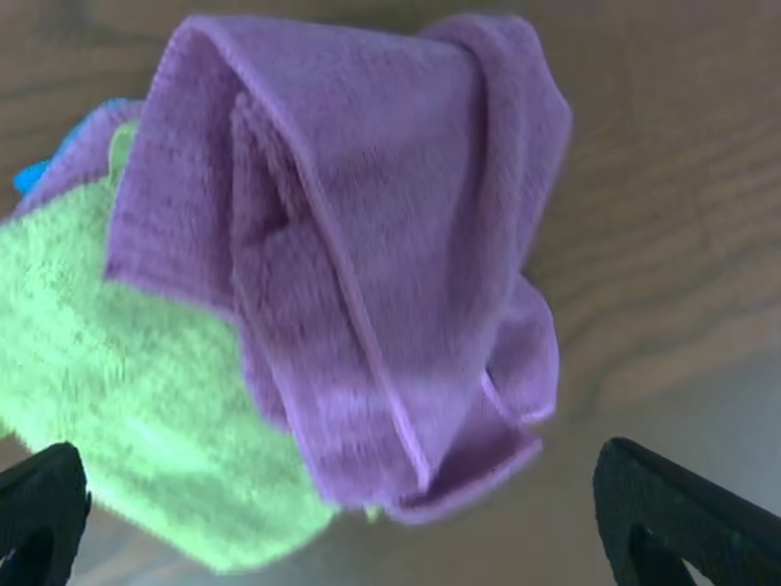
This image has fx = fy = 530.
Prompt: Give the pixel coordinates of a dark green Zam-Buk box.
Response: Can't see any dark green Zam-Buk box.

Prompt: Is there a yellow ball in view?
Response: No.

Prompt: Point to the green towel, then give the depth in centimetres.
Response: (93, 391), 17.5 cm

